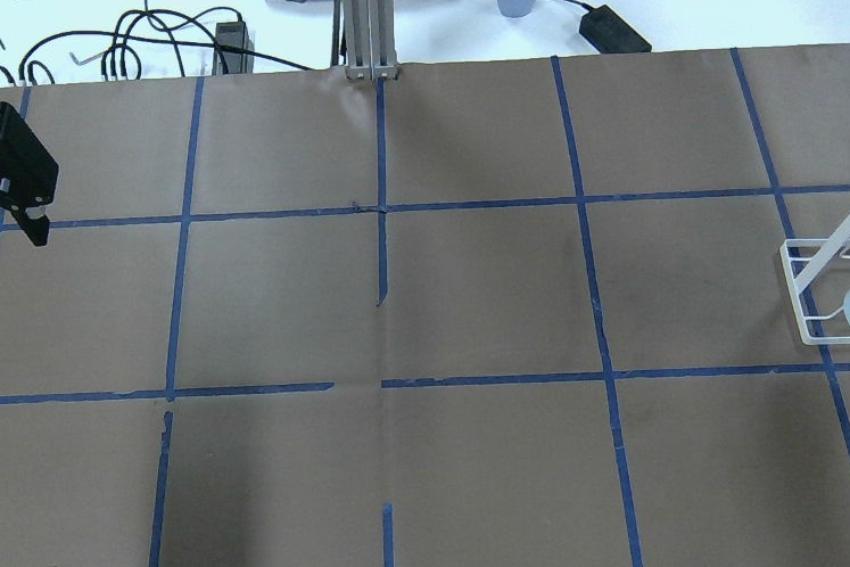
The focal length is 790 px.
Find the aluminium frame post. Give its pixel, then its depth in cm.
(370, 38), 100.3 cm
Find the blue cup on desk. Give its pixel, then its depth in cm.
(516, 2), 118.8 cm
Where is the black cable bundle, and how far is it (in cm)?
(137, 26), 123.2 cm
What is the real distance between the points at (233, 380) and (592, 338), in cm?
40.6
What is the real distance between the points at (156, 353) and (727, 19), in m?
0.971
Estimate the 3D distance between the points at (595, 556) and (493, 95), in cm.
61.3
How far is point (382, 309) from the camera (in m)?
0.922
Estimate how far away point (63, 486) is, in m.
0.854
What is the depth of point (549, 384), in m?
0.871
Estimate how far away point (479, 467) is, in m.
0.835
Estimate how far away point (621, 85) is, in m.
1.041
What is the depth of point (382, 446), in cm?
85.7
